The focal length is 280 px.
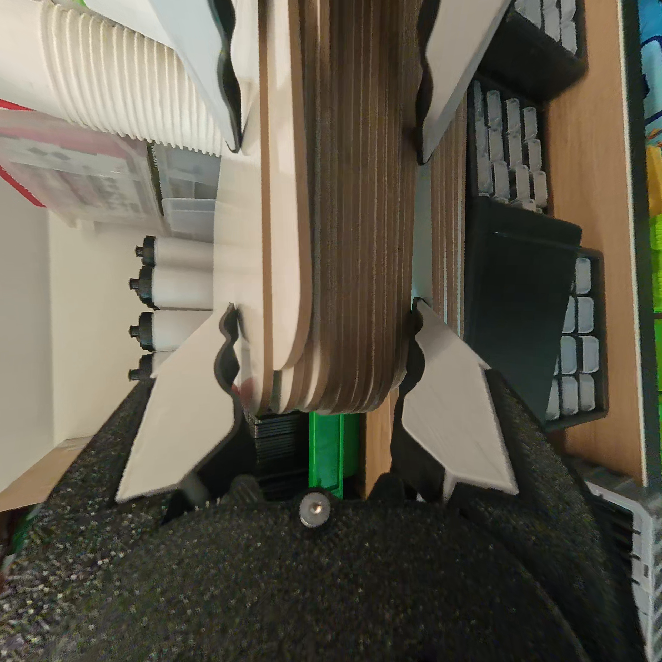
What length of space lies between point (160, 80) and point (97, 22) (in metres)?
0.059

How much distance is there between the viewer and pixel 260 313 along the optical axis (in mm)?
97

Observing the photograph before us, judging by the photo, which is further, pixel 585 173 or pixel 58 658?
pixel 585 173

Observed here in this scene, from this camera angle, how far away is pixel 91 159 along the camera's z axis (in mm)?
398

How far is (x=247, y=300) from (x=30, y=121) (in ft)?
1.479

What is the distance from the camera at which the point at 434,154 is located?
0.136m

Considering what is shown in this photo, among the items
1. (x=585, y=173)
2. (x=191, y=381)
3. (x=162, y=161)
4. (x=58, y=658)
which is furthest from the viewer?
(x=585, y=173)

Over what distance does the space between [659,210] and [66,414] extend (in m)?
1.432

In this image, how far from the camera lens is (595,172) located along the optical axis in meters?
0.451

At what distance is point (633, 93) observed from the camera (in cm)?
42.7

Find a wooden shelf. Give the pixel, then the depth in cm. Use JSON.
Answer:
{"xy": [604, 207], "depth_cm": 44.2}

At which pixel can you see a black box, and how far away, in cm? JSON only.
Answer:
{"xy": [512, 304], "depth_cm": 26.7}

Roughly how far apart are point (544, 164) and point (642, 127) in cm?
12.2

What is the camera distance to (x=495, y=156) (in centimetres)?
45.4

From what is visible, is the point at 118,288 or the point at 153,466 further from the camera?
the point at 118,288

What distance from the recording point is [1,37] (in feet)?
0.719

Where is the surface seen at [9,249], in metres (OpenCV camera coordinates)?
(-0.704, -0.179, 0.609)

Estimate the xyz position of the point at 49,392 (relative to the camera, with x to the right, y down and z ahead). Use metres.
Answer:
(-0.644, 0.140, 0.635)

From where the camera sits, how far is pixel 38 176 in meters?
0.424
